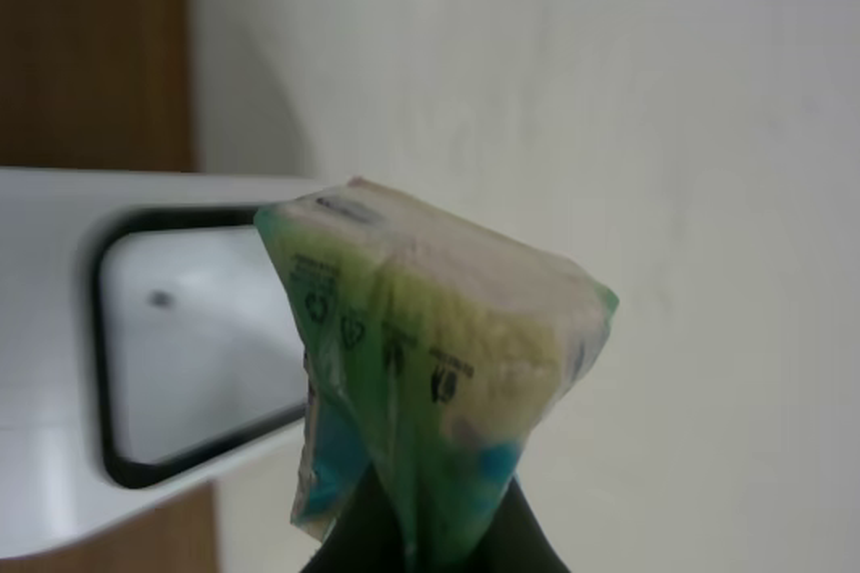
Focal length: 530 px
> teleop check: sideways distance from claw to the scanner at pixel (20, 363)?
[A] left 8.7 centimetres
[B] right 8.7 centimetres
[A] left 8.7 centimetres
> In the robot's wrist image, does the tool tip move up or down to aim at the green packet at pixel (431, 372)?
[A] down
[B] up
[B] up
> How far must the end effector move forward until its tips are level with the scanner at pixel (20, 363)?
1.9 centimetres
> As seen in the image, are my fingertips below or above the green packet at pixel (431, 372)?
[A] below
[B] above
[A] below
